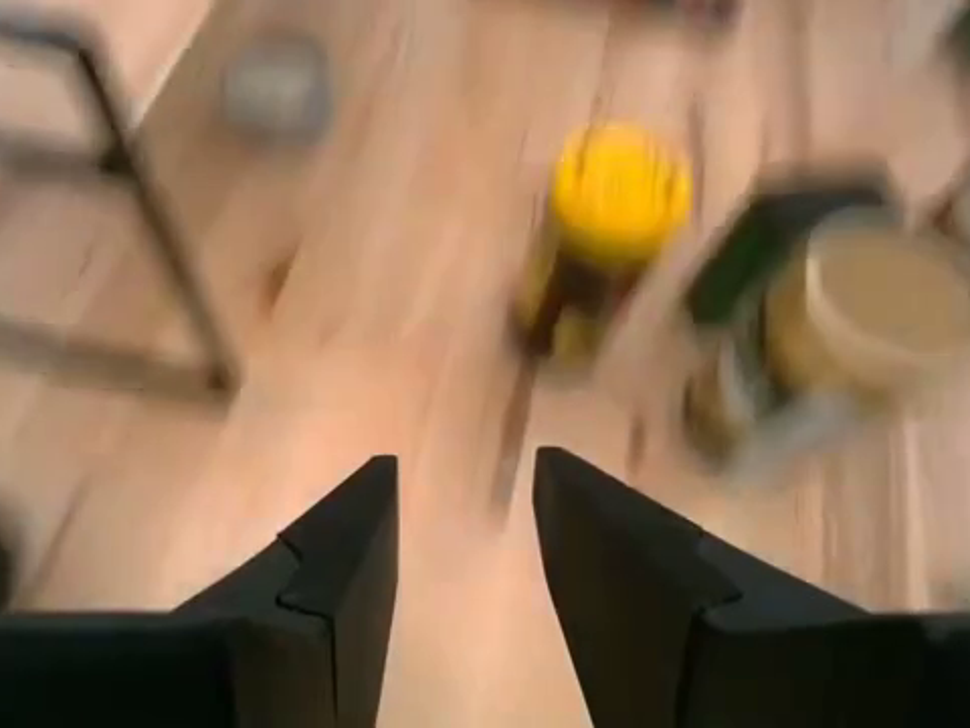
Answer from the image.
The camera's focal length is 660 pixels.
Turned upside down by a half turn, would the image show the tan-lidded jar located at (857, 326) in its right half? No.
Which sits closer to the frame's left border: the yellow-lidded jar located at (615, 227) or the tan-lidded jar located at (857, 326)? The yellow-lidded jar.
